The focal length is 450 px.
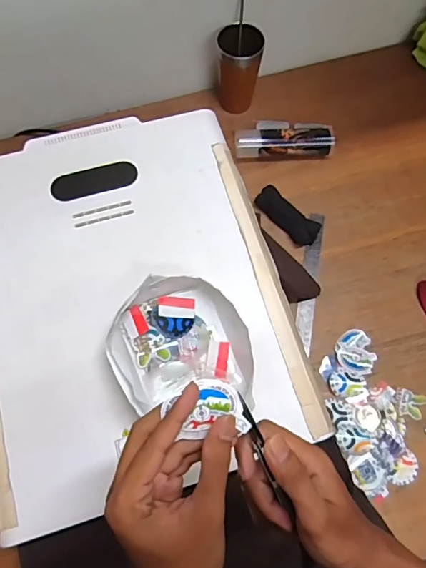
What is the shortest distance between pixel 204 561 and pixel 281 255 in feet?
1.869

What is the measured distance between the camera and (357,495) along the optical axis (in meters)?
0.672

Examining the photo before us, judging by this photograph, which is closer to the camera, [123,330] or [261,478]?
[261,478]

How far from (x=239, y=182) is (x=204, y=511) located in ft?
1.535

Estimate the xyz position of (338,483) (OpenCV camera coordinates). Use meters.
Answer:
(0.094, 0.149, 0.337)

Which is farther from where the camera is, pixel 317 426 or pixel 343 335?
pixel 343 335

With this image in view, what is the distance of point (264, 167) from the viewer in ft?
2.793

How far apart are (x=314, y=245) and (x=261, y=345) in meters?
0.310

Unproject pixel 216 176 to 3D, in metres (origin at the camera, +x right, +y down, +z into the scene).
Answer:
(0.005, -0.154, 0.646)

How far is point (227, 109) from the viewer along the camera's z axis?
90.4 centimetres

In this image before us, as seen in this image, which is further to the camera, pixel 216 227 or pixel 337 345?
pixel 337 345

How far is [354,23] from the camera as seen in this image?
913 mm

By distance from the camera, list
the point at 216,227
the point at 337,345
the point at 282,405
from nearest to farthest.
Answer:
the point at 282,405, the point at 216,227, the point at 337,345

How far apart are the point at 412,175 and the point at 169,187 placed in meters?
0.490

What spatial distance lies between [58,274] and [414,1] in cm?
85.7

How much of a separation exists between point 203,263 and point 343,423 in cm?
34.0

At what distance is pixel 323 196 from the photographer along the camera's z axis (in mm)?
842

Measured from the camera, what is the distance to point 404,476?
0.686 metres

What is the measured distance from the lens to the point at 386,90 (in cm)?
95.2

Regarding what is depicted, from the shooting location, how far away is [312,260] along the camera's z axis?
800 millimetres

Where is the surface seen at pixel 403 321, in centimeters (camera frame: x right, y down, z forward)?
(32.8, 6.5, 77.8)

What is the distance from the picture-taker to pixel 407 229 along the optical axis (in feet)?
2.694

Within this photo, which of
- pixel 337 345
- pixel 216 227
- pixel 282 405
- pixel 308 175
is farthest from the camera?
pixel 308 175
